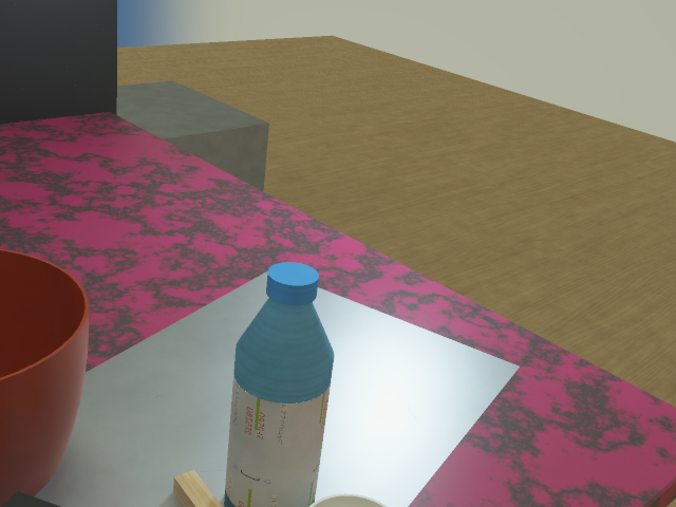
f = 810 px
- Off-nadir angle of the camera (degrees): 65
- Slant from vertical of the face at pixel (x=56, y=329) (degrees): 7
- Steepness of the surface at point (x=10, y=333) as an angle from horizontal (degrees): 79
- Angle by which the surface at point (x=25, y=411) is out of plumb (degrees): 3
